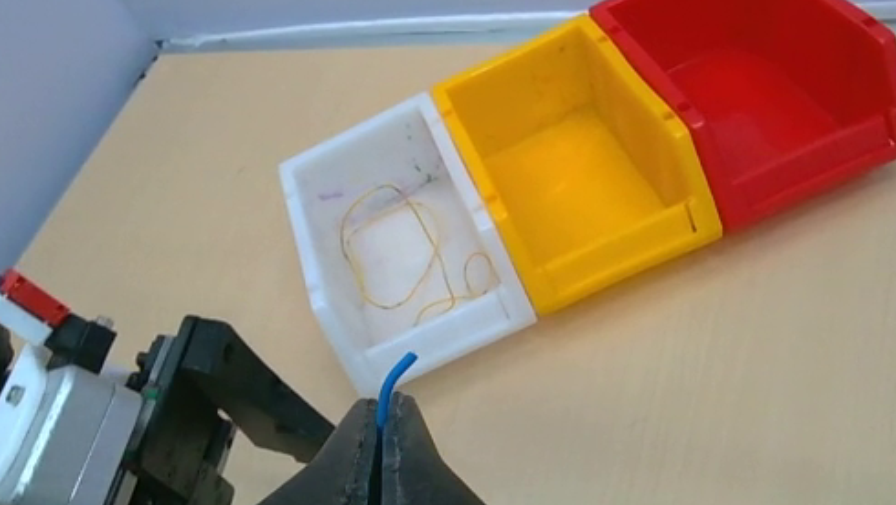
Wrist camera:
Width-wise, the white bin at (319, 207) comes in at 11.8cm.
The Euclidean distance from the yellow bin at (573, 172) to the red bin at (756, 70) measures 14.6cm.
